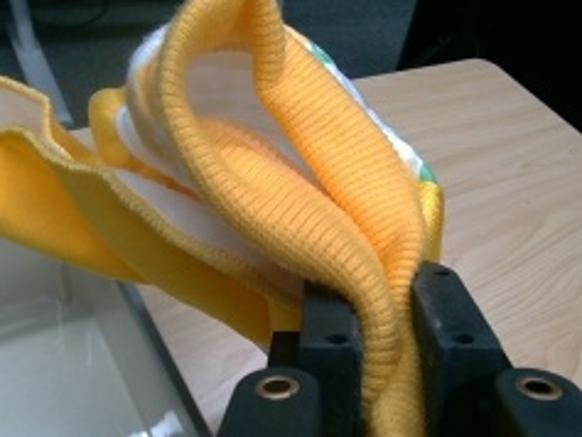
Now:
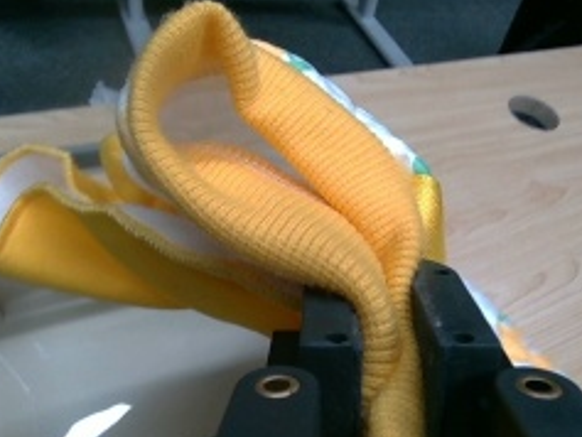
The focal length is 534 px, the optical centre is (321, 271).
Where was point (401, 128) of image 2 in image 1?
hidden
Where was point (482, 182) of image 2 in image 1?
hidden
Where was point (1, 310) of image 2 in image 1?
out of view
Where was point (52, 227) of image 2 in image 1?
moved
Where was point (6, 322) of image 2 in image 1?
out of view
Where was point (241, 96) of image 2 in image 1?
moved
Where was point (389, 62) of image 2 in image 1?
hidden
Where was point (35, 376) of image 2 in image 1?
out of view
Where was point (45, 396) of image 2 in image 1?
out of view
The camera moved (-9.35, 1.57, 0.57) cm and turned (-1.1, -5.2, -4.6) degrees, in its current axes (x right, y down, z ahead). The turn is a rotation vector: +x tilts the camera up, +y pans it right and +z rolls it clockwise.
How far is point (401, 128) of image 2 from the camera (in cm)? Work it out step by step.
In image 1: hidden, so can't triangulate
Estimated depth ≈ 42.5 cm
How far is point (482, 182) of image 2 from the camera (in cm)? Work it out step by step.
In image 1: hidden, so can't triangulate
Estimated depth ≈ 40.5 cm
